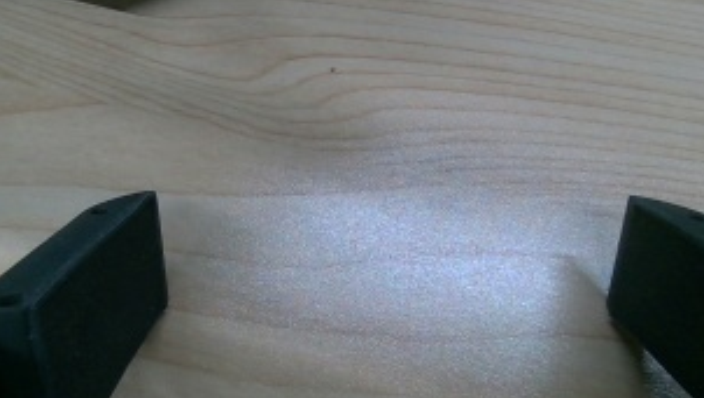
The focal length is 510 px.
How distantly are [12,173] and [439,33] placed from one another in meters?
0.14

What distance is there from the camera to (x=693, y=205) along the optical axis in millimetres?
150

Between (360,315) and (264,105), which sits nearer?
(360,315)

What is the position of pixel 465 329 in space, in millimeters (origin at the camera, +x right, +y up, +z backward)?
(28, -33, -129)

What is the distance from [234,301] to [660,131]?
141 mm

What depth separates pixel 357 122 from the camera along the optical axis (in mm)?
159

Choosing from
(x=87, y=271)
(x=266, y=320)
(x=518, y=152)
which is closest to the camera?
(x=87, y=271)

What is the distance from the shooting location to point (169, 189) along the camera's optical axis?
0.14 metres

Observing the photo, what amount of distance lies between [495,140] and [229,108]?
8.4cm

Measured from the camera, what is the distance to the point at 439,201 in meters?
0.15

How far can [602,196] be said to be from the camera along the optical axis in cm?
15.0

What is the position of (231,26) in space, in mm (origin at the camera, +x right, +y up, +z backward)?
(-43, 61, -176)

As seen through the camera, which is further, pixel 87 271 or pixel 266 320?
pixel 266 320

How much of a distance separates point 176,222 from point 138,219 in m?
0.06

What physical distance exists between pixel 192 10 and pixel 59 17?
0.05 meters

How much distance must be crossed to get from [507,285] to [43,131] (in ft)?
0.47

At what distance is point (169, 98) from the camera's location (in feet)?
0.53

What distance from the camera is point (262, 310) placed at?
0.422 ft

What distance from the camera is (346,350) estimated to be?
125 millimetres

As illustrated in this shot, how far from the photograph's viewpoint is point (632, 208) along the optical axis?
94 millimetres

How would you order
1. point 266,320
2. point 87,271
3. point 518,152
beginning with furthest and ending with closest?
point 518,152 > point 266,320 > point 87,271

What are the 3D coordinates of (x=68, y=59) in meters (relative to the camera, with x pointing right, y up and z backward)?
(-0.096, 0.047, -0.166)

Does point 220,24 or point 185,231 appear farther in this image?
point 220,24
